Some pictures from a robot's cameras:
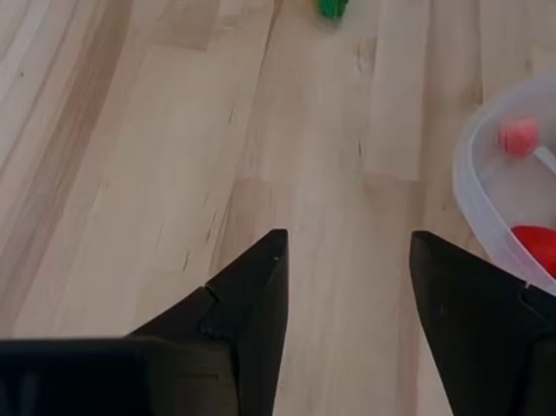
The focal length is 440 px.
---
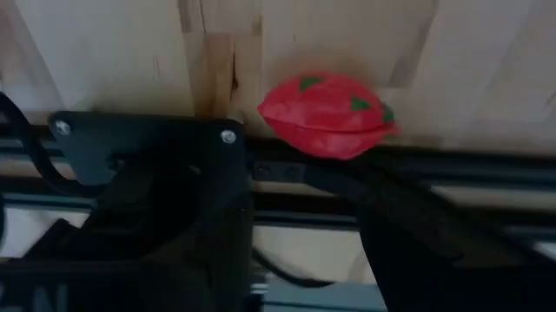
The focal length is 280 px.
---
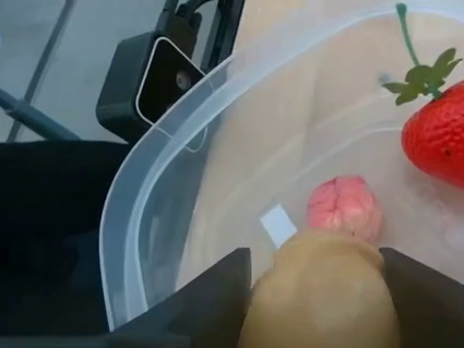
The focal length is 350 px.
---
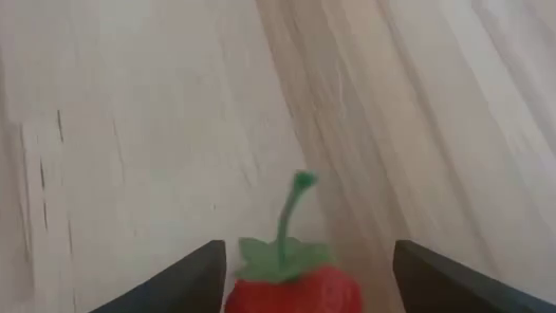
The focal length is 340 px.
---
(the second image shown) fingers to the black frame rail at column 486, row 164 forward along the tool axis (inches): 3.5
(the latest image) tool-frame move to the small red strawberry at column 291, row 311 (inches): left: 0.3 / down: 0.2 / back: 0.9
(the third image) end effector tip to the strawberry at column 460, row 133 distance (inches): 2.4
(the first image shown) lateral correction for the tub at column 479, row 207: right
